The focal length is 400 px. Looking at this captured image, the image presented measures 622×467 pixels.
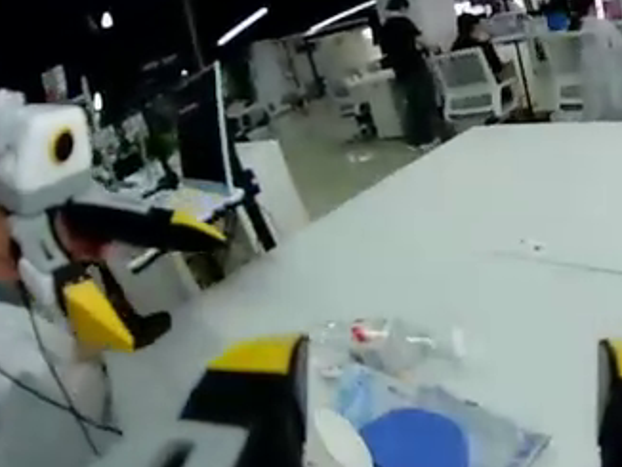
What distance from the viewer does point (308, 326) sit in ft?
1.83

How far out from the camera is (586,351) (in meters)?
0.31

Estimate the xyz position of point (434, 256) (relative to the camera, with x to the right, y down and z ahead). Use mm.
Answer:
(185, 37, 589)

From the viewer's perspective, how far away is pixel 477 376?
358mm

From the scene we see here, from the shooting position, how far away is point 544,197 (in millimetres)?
601

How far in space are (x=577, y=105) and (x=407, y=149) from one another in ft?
6.23

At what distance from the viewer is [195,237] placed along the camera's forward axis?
0.30 metres

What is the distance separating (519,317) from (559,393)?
12.3 centimetres

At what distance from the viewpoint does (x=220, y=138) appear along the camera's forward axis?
0.71m

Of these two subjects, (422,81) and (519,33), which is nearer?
(519,33)

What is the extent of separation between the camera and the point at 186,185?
1.00 metres

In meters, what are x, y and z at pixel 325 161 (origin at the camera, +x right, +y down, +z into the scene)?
(0.152, -0.801, 4.431)

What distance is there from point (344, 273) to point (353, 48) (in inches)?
212.06

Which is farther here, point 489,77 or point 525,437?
point 489,77

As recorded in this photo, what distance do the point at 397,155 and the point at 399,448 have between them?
3.63 m

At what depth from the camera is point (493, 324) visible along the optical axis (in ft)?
1.34

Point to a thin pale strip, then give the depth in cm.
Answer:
(617, 258), 39.1 cm

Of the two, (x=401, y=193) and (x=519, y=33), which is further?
(x=519, y=33)
